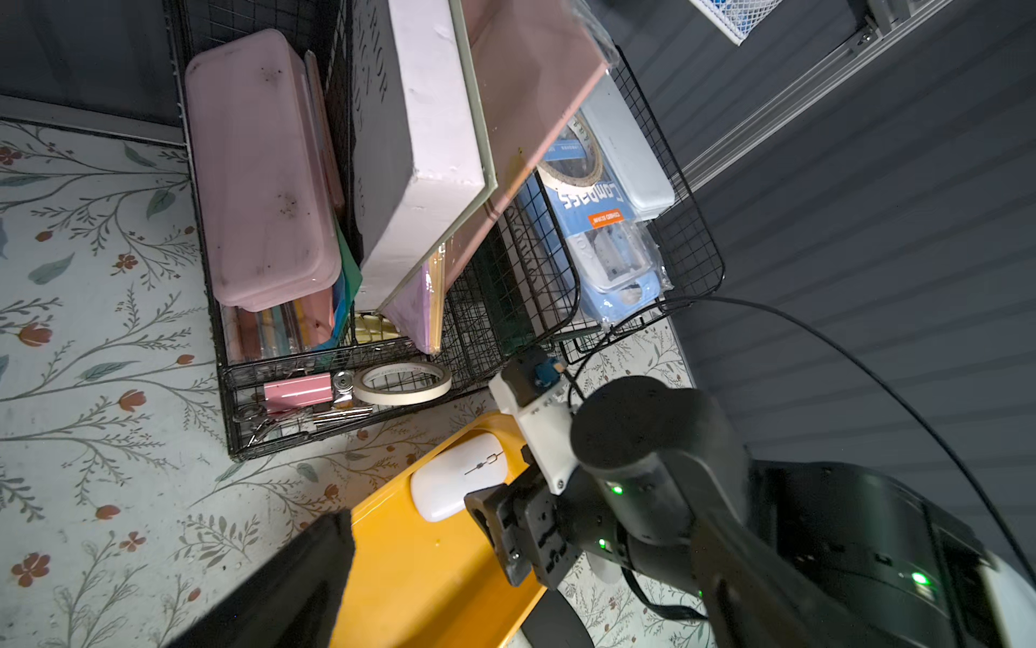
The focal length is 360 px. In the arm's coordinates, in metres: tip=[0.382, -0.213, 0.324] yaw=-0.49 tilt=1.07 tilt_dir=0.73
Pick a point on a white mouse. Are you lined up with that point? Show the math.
White mouse: pixel (465, 468)
Spot straight below the gripper: (338, 533)
Offset right in the image ≈ 0.107 m
Offset up in the image ≈ 0.055 m
Image right, in the arm's axes = (cos(yaw), sin(yaw)) = (cos(-0.49), sin(-0.49)) = (0.882, -0.471)
Image up, in the arm's axes = (-sin(yaw), cos(yaw)) = (0.471, 0.882)
Move = offset right · image right + offset up · image up = 0.107 · (0.882, -0.471) + 0.055 · (0.471, 0.882) = (0.120, -0.002) m
Goal = tip + move = (0.382, -0.213) + (0.120, -0.002) = (0.502, -0.215) m
Distance to move = √(0.120² + (-0.002)²) = 0.120 m
Lined up (within 0.02 m)? 0.120 ≥ 0.02, so no
